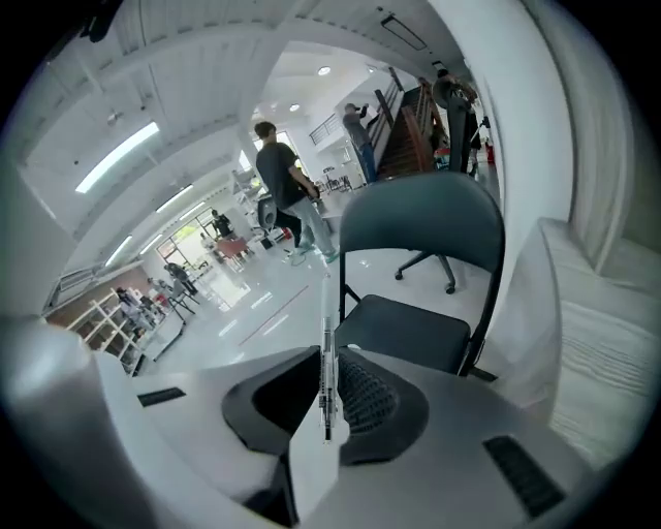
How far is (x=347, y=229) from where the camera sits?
473 millimetres

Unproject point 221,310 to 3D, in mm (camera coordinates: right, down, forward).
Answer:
(-1705, 654, 2116)

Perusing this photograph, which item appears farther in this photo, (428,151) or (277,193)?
(428,151)

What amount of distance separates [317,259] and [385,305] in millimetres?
1561

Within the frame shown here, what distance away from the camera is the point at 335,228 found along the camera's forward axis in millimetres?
2458

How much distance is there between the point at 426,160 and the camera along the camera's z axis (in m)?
2.348

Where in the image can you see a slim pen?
[325,332]

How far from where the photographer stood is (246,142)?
8.037 ft

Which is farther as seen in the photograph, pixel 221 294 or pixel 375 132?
pixel 375 132

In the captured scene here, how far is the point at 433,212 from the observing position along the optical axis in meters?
0.283

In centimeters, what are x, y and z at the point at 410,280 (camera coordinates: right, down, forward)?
(58.0, 8.6, 106.2)

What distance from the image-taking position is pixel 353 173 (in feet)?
11.820

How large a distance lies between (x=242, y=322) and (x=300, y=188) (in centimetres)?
160.1

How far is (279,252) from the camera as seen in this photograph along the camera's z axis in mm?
2922

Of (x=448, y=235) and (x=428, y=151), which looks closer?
(x=448, y=235)

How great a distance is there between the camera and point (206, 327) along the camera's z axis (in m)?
1.923

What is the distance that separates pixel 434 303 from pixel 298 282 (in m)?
1.376

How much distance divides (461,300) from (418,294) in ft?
0.870
